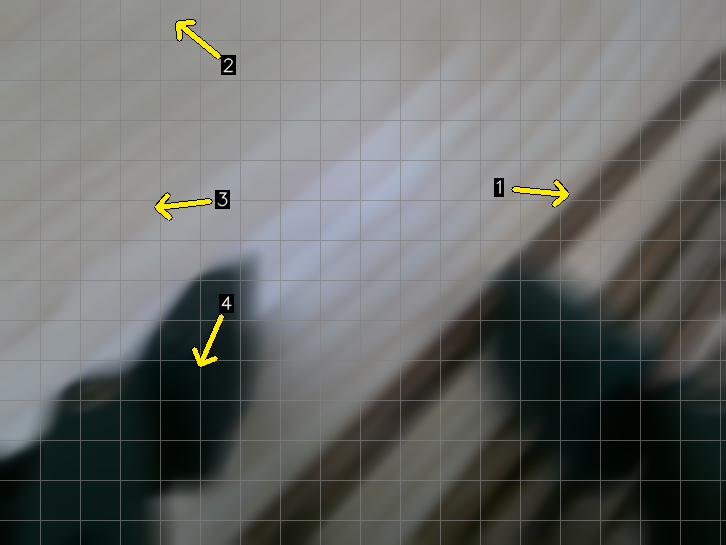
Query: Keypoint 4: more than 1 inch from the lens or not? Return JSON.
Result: {"result": true}
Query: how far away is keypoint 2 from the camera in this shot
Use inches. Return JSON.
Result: {"result_in": 5.7}
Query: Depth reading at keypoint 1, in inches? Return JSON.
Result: {"result_in": 5.0}
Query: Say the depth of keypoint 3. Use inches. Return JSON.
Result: {"result_in": 4.7}
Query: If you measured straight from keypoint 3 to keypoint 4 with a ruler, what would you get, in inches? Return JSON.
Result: {"result_in": 2.6}
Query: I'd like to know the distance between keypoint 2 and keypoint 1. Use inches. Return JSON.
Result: {"result_in": 4.8}
